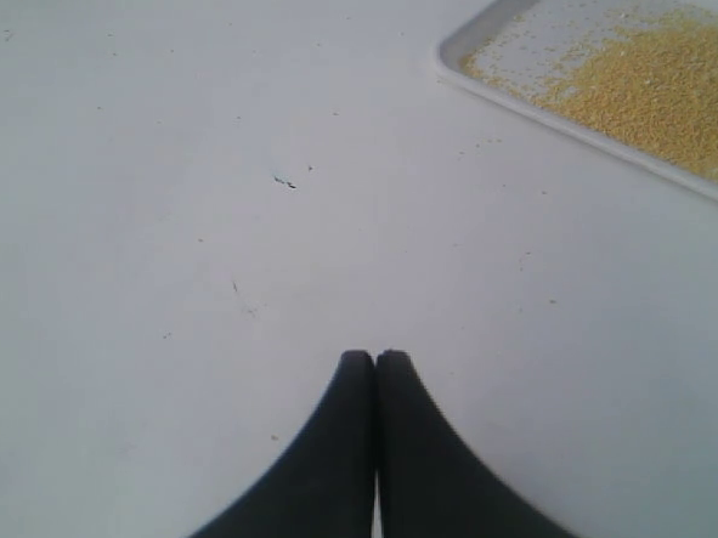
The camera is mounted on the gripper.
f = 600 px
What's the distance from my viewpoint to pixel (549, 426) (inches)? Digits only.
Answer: 8.9
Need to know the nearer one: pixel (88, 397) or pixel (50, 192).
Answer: pixel (88, 397)
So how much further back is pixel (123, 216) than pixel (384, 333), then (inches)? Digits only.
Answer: 1.9
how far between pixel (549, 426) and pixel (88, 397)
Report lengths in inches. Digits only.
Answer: 7.0
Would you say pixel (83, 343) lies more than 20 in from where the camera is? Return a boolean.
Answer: false
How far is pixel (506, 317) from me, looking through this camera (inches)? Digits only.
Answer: 10.0
